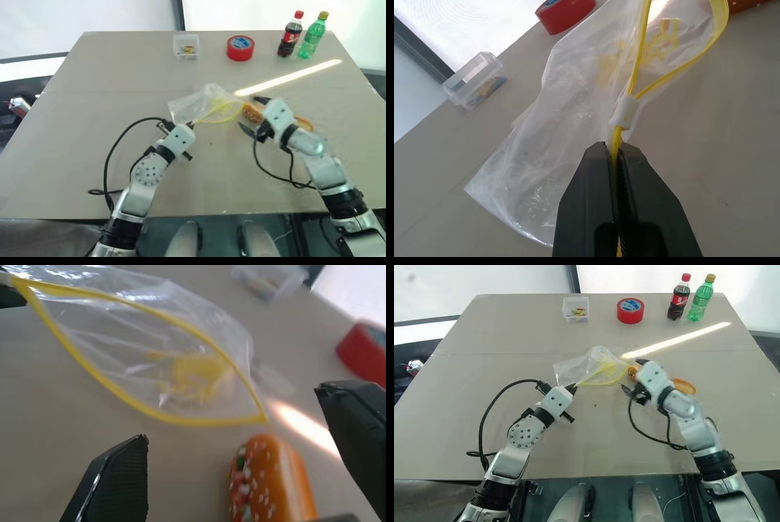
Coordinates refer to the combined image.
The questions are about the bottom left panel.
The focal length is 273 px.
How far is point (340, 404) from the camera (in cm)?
7.7
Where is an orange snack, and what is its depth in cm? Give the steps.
Position in the image: (272, 485)
Edge pixels: (229, 488), (309, 483)
Size in pixels = √((309 - 229)² + (488 - 483)²) = 80 px
Actual size ≈ 5.0 cm
Distance = focal length · actual size / size in pixels = 273 · 5.0 / 80 = 17.1 cm
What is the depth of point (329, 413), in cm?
8.7
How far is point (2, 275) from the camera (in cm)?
16.0
